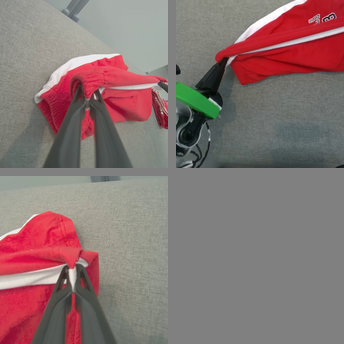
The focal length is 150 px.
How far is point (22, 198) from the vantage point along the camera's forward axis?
1.004 feet

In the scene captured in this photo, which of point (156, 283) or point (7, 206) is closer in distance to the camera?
point (156, 283)

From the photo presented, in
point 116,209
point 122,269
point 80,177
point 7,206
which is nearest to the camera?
point 122,269

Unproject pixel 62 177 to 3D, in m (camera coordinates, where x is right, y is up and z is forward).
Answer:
(-0.091, 0.350, 0.626)

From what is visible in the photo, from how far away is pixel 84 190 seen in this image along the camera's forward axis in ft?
0.89

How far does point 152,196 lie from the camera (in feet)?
0.75

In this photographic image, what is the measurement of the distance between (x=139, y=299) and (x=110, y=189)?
0.606 feet

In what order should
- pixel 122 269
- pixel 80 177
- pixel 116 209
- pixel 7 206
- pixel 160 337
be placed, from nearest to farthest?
pixel 160 337, pixel 122 269, pixel 116 209, pixel 7 206, pixel 80 177

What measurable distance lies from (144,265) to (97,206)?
11.9cm

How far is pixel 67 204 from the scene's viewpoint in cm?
25.8

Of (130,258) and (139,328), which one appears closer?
(139,328)

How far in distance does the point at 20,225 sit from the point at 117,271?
0.18 metres

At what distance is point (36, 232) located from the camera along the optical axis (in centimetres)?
21.1

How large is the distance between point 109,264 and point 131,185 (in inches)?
5.87

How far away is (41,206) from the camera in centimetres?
27.1

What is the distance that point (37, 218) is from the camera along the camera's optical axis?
0.22 metres

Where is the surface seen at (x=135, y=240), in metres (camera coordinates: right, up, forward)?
(0.062, 0.024, 0.194)

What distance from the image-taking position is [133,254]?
18.6 centimetres

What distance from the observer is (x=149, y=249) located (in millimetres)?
185

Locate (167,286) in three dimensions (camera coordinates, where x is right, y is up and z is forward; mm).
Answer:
(84, -27, 163)

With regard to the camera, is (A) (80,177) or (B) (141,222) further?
(A) (80,177)

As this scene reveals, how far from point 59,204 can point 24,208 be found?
7.4 cm
